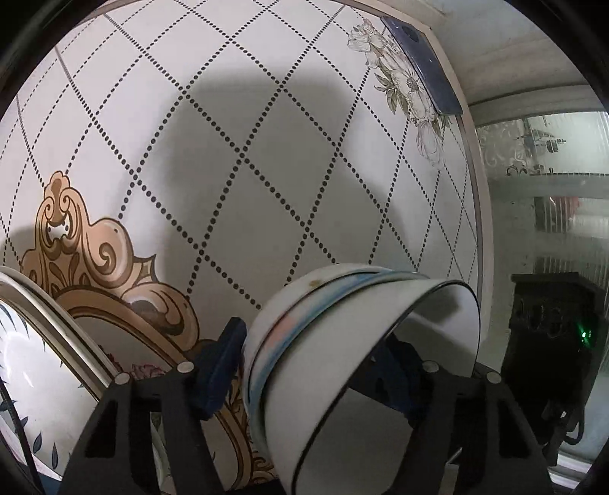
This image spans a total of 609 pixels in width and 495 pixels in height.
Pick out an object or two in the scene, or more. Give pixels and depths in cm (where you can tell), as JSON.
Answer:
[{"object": "patterned tabletop", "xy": [267, 152], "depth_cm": 13.3}, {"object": "green light", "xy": [584, 335]}, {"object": "dark phone", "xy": [422, 65]}]

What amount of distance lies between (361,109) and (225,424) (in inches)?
10.67

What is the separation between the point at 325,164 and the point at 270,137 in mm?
42

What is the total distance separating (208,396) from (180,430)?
0.021 metres

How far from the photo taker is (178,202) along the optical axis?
117 millimetres

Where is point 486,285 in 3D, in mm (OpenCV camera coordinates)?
(279, 38, 278)

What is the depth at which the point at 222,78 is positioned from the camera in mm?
113

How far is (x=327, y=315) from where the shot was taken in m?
0.072

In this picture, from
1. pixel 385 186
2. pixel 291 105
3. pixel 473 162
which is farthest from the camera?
pixel 473 162

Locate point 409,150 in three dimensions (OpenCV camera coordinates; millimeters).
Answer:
(95, -100, 180)

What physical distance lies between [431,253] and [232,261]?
180mm

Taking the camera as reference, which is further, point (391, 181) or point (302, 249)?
point (391, 181)

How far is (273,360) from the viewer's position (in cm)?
7.2

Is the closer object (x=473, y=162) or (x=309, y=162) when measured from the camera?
(x=309, y=162)

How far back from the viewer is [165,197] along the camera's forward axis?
113mm

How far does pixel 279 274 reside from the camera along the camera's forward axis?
0.147 meters

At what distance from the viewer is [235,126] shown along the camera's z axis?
0.402 feet

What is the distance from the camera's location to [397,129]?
0.172 meters
